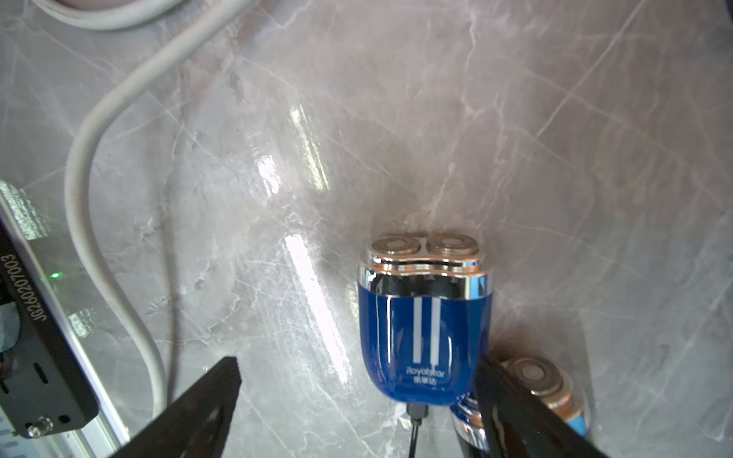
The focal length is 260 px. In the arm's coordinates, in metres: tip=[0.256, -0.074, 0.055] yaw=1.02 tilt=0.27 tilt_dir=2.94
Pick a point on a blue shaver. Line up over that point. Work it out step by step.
Blue shaver: at (426, 285)
Spot straight below the gripper: (362, 337)
Offset right in the image ≈ 0.026 m
Offset up in the image ≈ 0.026 m
Image right, in the arm's axes = (cos(yaw), sin(yaw)) = (cos(1.02), sin(1.02)) = (0.523, 0.852)
Image up, in the arm's axes = (-sin(yaw), cos(yaw)) = (-0.852, 0.523)
Move = offset right × image right + offset up × image up = 0.026 × (0.523, 0.852) + 0.026 × (-0.852, 0.523) = (-0.009, 0.036) m
New position = tip + move = (0.256, -0.074) + (-0.009, 0.036) = (0.247, -0.038) m
Distance to move = √((-0.009)² + 0.036²) = 0.037 m
Lined up before the move (within 0.02 m)? 0.037 ≥ 0.02, so no
